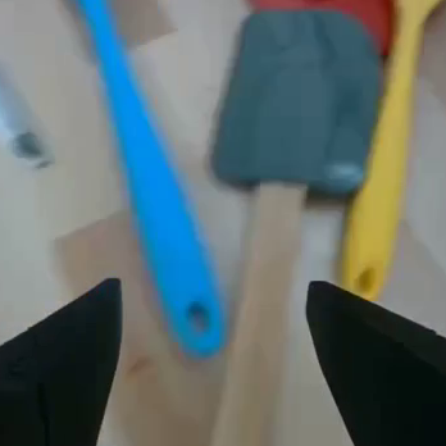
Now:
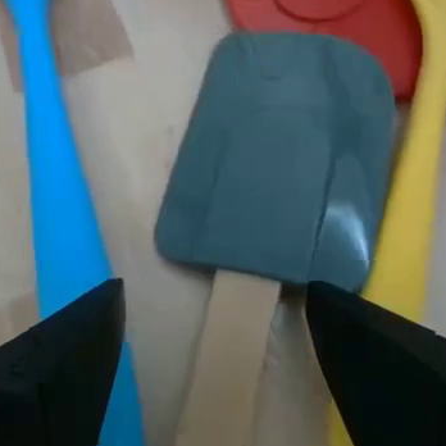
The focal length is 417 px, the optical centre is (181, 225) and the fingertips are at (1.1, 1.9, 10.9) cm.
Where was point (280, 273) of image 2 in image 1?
[305, 178]
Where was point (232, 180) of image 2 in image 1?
[263, 121]
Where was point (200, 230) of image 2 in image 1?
[245, 157]
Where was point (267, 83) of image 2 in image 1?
[282, 50]
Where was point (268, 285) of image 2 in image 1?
[298, 188]
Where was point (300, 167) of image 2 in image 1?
[310, 109]
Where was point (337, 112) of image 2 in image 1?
[337, 69]
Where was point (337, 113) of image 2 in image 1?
[337, 70]
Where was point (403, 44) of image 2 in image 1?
[380, 13]
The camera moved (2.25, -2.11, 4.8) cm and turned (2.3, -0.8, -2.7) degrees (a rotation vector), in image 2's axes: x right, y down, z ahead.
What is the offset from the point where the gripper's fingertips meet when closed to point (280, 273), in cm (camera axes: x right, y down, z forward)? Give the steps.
Match in image 1: (305, 178)
Lens distortion: small
Without the rotation = (305, 178) rotated by (-2.3, 0.8, 2.7) degrees = (313, 201)
Shift in y = 201 - 273 = -72 px
Pixels from centre = 201 - 225 = -24 px
Depth = (focal length · move down - pixels from centre · move ahead) / shift = (417 · (-2.11) - (-24) · 4.8) / (-72) = (-879.87 - (-115.2)) / (-72) = -764.67 / (-72) = 10.6 cm
Right of the camera = (x - centre x) · depth / focal length = (280 - 181) · 10.6 / 417 = 2.5 cm
Down from the camera = (y - centre y) · depth / focal length = (273 - 225) · 10.6 / 417 = 1.2 cm
From the fingertips = (right, down, depth) - fingertips = (2.5, 1.2, 10.6) - (1.1, 1.9, 10.9) = (1.4, -0.7, -0.3) cm
Between the fingers? yes
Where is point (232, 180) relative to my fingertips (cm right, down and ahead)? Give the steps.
Match in image 1: (263, 121)
Lens distortion: small
Without the rotation = (263, 121) rotated by (-2.3, 0.8, 2.7) degrees = (273, 142)
Shift in x = 273 - 232 = 41 px
Pixels from centre = 273 - 181 = 92 px
Depth = (focal length · move right - pixels from centre · move ahead) / shift = (417 · 2.25 - 92 · 4.8) / 41 = (938.25 - 441.6) / 41 = 496.65 / 41 = 12.1 cm
Right of the camera = (x - centre x) · depth / focal length = (232 - 181) · 12.1 / 417 = 1.5 cm
Down from the camera = (y - centre y) · depth / focal length = (180 - 225) · 12.1 / 417 = -1.3 cm
From the fingertips = (right, down, depth) - fingertips = (1.5, -1.3, 12.1) - (1.1, 1.9, 10.9) = (0.4, -3.2, 1.2) cm
Between the fingers? no
